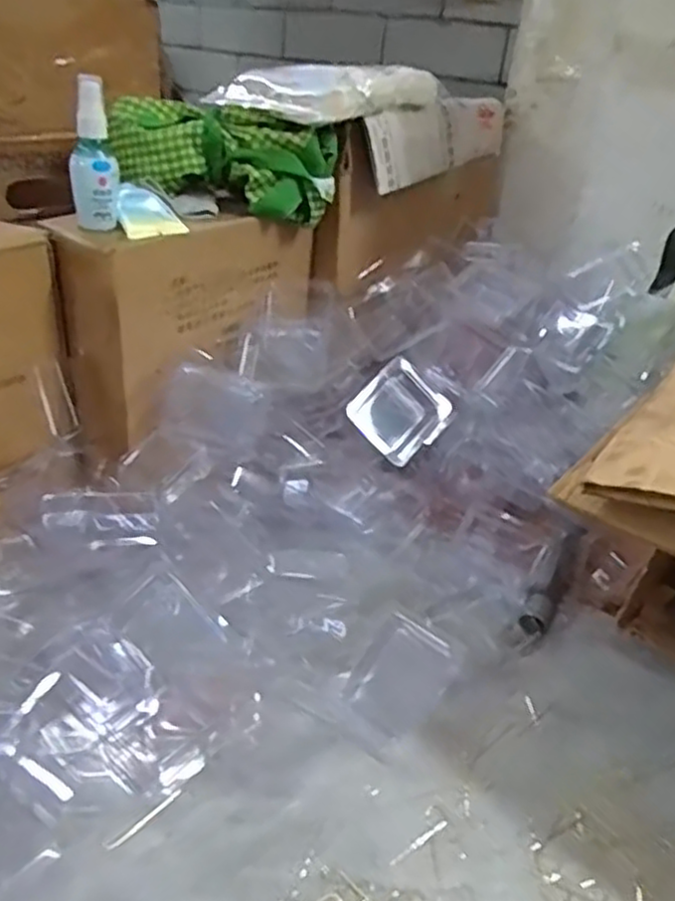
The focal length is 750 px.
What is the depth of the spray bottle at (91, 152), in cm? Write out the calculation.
Edges: (95, 75), (94, 231)
True size ≈ 13.2 cm
Size in the image = √((95 − 94)² + (231 − 75)²) = 156 px
Distance from the camera = focal length × true size ÷ size in the image = 750 × 13.2 ÷ 156 = 63.5 cm
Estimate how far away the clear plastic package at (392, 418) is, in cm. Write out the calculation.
Edges: (369, 382), (432, 444)
True size ≈ 8.4 cm
Size in the image = √((432 − 369)² + (444 − 382)²) = 88 px
Distance from the camera = focal length × true size ÷ size in the image = 750 × 8.4 ÷ 88 = 71.6 cm
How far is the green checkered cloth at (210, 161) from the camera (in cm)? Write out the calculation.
Edges: (108, 133), (335, 180)
True size ≈ 22.9 cm
Size in the image = √((335 − 108)² + (180 − 133)²) = 232 px
Distance from the camera = focal length × true size ÷ size in the image = 750 × 22.9 ÷ 232 = 74.0 cm
